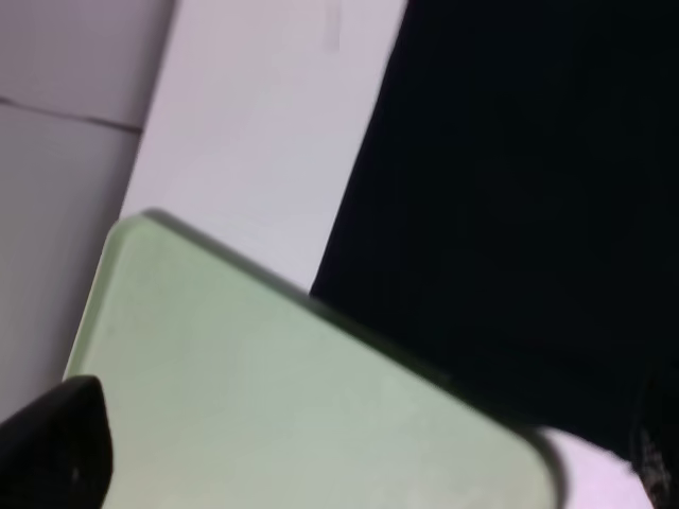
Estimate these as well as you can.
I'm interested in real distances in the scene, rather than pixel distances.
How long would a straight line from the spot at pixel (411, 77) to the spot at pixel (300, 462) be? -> Looks like 26.0 cm.
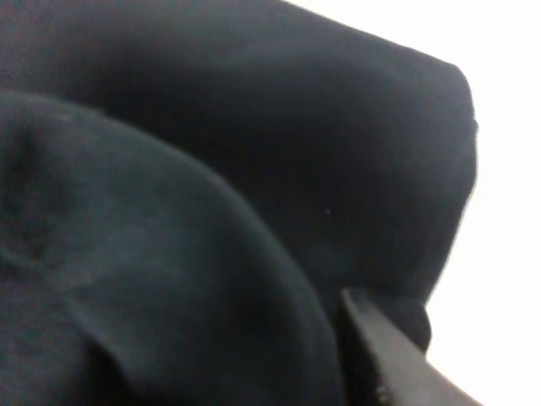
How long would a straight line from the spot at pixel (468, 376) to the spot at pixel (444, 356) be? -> Looks like 1.6 cm.
